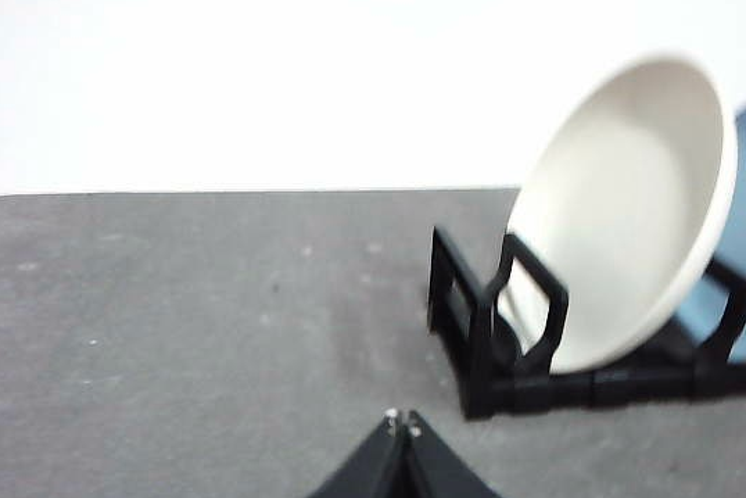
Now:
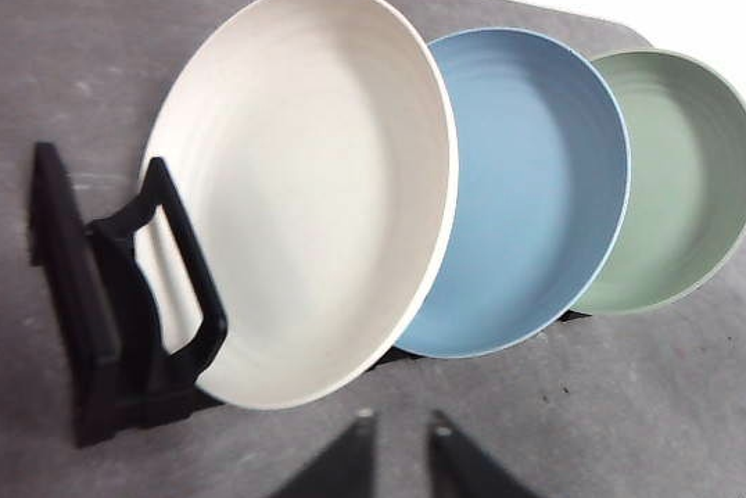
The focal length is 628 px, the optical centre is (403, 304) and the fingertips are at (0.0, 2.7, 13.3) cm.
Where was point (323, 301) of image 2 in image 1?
[640, 289]
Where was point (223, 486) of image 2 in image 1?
[583, 458]
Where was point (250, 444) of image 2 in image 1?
[605, 436]
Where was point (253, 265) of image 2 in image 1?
[586, 291]
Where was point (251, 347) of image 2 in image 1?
[593, 340]
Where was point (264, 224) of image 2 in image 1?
[592, 260]
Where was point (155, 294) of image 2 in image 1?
[514, 334]
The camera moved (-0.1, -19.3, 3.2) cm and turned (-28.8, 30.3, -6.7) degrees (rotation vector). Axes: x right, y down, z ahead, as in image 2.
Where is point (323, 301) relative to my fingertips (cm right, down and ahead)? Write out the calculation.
In image 1: (640, 289)
Lens distortion: small
With the camera's turn undone = (640, 289) rotated by (28.8, -30.3, 6.7) degrees = (319, -45)
Shift in y = -45 − 301 = -346 px
Pixels from centre = -45 − 304 = -349 px
Depth = (focal length × move down − pixels from centre × move ahead) ÷ shift = (628 × (-19.3) − (-349) × 3.2) ÷ (-346) = (-12120.4 − (-1116.8)) ÷ (-346) = -11003.6 ÷ (-346) = 31.8 cm
Right of the camera = (x − centre x) × depth ÷ focal length = (323 − 403) × 31.8 ÷ 628 = -4.1 cm
Down from the camera = (y − centre y) × depth ÷ focal length = (301 − 304) × 31.8 ÷ 628 = -0.2 cm
From the fingertips = (right, down, depth) − fingertips = (-4.1, -0.2, 31.8) − (0.0, 2.7, 13.3) = (-4.1, -2.9, 18.5) cm
Between the fingers? no
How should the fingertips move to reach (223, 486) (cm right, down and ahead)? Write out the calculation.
In image 1: (583, 458)
Lens distortion: small
With the camera's turn undone = (583, 458) rotated by (28.8, -30.3, 6.7) degrees = (236, 128)
Shift in y = 128 − 486 = -358 px
Pixels from centre = 128 − 304 = -176 px
Depth = (focal length × move down − pixels from centre × move ahead) ÷ shift = (628 × (-19.3) − (-176) × 3.2) ÷ (-358) = (-12120.4 − (-563.2)) ÷ (-358) = -11557.2 ÷ (-358) = 32.3 cm
Right of the camera = (x − centre x) × depth ÷ focal length = (223 − 403) × 32.3 ÷ 628 = -9.3 cm
Down from the camera = (y − centre y) × depth ÷ focal length = (486 − 304) × 32.3 ÷ 628 = 9.4 cm
From the fingertips = (right, down, depth) − fingertips = (-9.3, 9.4, 32.3) − (0.0, 2.7, 13.3) = (-9.3, 6.7, 19.0) cm
Between the fingers? no
